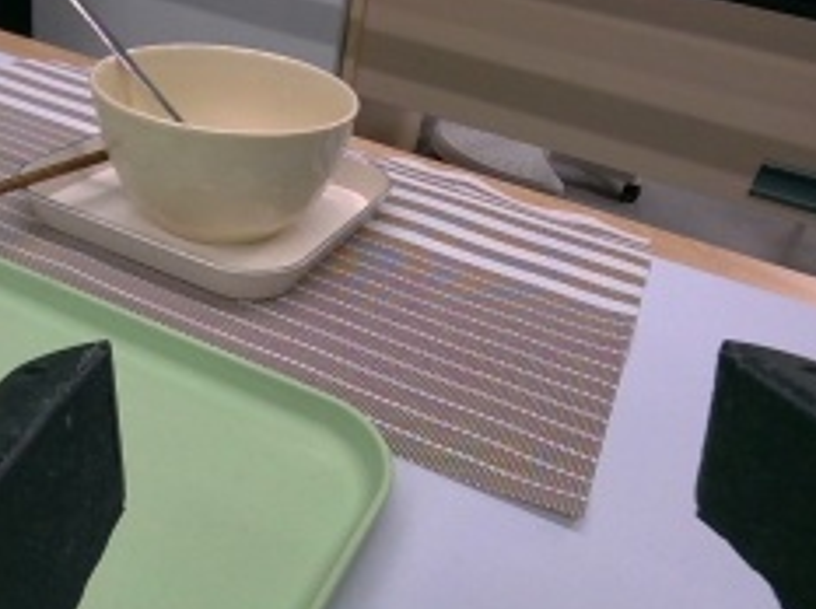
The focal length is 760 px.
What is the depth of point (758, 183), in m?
1.303
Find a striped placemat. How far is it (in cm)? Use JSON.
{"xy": [457, 323], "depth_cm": 33.7}
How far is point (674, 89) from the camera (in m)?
1.287
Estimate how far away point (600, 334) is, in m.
0.348
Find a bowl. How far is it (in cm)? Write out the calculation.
Pixel: (225, 169)
Endpoints: (110, 145), (344, 145)
Apparent span = 344 - 110 = 234 px
Real span ≈ 10.0 cm
Depth = focal length · real span / apparent span = 760 · 10.0 / 234 = 32.5 cm
